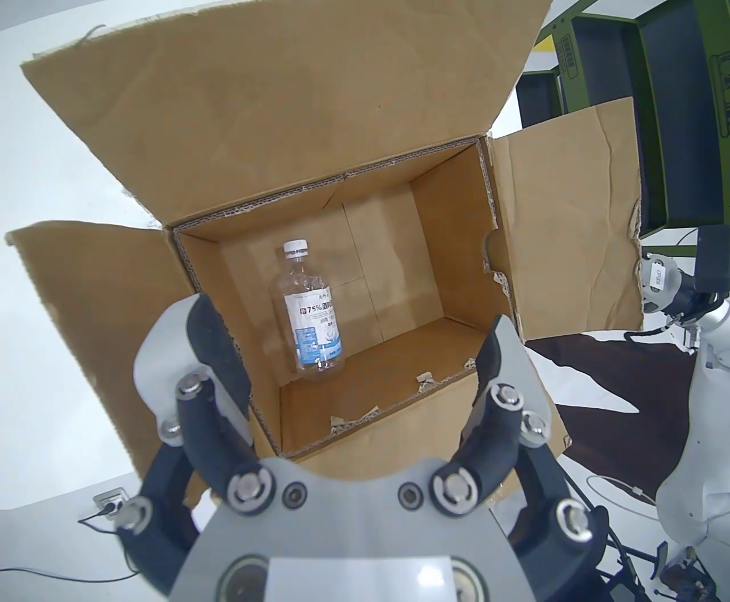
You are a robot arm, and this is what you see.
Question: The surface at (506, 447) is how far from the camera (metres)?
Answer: That's 0.072 m.

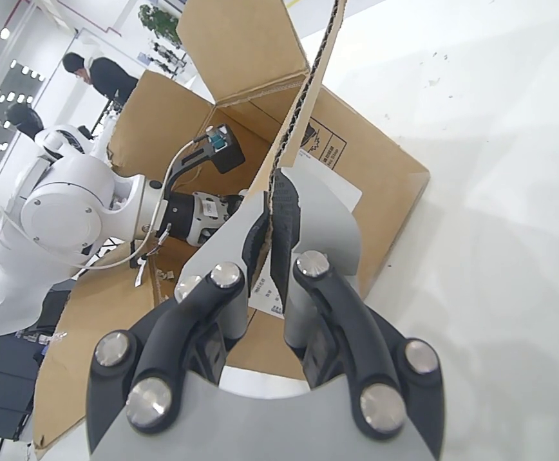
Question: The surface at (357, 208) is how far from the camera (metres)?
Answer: That's 0.250 m.

